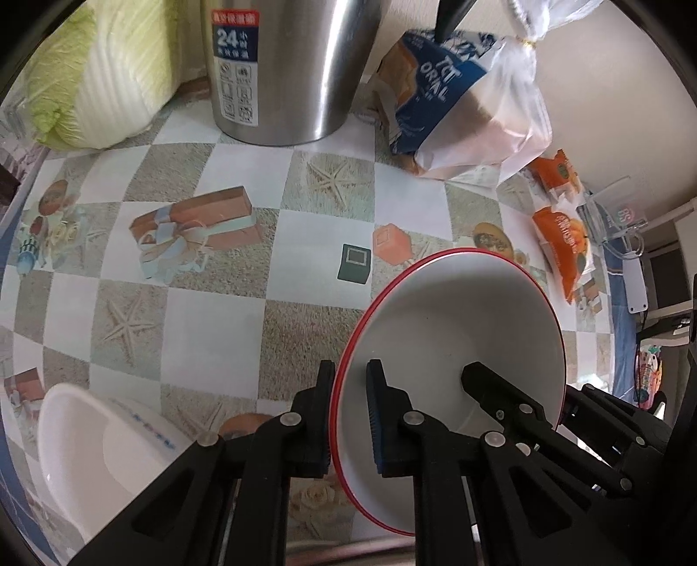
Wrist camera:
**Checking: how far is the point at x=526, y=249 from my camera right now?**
about 22.3 centimetres

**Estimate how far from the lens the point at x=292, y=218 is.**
about 17.1 centimetres

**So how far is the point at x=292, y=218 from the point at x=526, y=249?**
about 22.4 centimetres

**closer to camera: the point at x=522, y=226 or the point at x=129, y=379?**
the point at x=129, y=379

